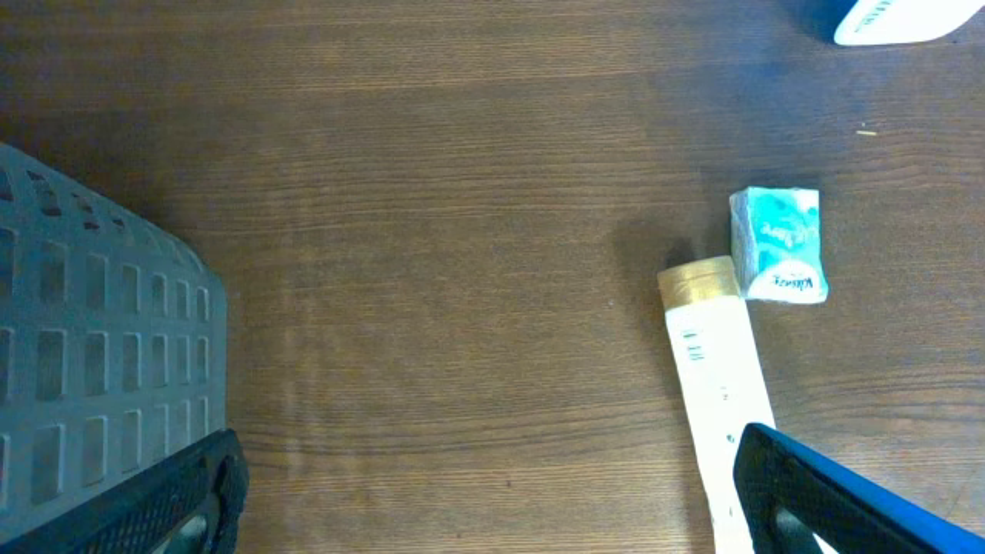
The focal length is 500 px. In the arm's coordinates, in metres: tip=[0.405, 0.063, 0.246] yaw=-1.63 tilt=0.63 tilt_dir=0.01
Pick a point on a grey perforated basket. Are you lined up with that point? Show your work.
Grey perforated basket: pixel (111, 293)
Going straight down, the gripper lands at: (510, 389)
Gap right in the picture ≈ -0.176 m
Gap up in the picture ≈ 0.046 m
Picture right, in the arm's axes = (cos(yaw), sin(yaw)) = (cos(-1.63), sin(-1.63)) = (-0.059, -0.998)
Picture up, in the arm's axes = (-sin(yaw), cos(yaw)) = (0.998, -0.059)
Move = gap right × picture right + gap up × picture up = -0.176 × (-0.059, -0.998) + 0.046 × (0.998, -0.059) = (0.056, 0.173) m
Target = tip + move = (0.405, 0.063) + (0.056, 0.173) = (0.461, 0.236) m
Length of the move = √(0.056² + 0.173²) = 0.182 m
Lined up (within 0.02 m)? 0.182 ≥ 0.02, so no
